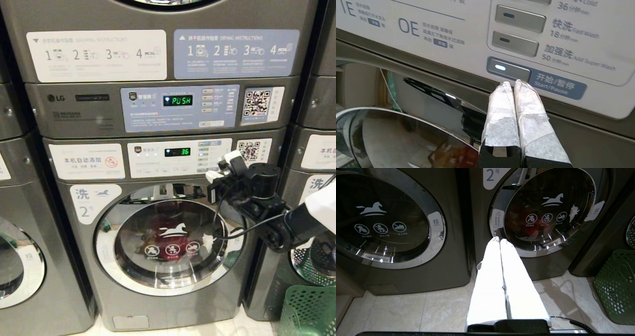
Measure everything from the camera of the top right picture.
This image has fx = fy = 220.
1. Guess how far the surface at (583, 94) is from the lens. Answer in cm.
14.2
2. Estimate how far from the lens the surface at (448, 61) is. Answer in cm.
17.1
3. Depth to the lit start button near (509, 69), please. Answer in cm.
15.4
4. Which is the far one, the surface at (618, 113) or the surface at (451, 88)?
surface at (451, 88)
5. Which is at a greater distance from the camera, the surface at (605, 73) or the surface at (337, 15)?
surface at (337, 15)
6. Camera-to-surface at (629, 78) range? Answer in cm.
12.6
